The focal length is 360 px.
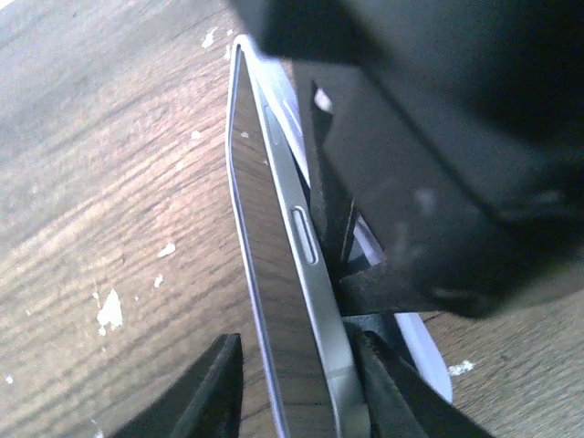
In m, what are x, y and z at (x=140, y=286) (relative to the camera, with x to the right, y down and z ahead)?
(-0.082, 0.034, 0.188)

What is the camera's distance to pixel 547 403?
11.7cm

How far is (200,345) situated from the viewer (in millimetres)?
164

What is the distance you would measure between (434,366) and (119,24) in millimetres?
361

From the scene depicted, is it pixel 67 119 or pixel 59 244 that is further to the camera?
pixel 67 119

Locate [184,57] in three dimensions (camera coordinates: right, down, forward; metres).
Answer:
(-0.081, -0.120, 0.259)

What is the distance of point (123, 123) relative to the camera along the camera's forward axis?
0.819ft

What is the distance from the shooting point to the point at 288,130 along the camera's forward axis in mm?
107

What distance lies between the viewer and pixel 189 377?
6.7 cm

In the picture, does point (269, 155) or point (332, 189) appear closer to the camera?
point (332, 189)

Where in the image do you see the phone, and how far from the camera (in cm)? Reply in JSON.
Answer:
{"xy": [307, 246], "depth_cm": 9.0}

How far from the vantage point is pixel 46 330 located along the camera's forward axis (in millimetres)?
196

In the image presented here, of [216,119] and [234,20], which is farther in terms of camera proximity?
[234,20]

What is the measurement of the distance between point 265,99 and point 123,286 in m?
0.135

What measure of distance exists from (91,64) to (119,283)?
0.210 metres

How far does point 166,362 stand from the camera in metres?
0.166

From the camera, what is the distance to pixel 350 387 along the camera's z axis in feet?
0.251

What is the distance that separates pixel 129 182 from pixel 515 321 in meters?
0.216
